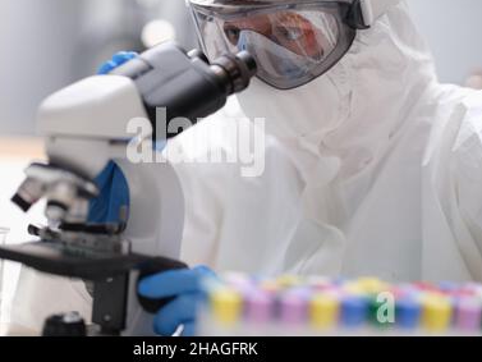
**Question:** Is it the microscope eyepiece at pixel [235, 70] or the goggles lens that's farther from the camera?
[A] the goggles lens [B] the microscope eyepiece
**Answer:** [A]

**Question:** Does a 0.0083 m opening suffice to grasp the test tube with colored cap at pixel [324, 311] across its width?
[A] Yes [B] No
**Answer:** [B]

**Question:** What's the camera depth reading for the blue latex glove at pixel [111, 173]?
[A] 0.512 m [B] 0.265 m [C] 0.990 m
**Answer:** [C]

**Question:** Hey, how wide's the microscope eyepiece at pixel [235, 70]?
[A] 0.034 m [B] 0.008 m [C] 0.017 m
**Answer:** [A]

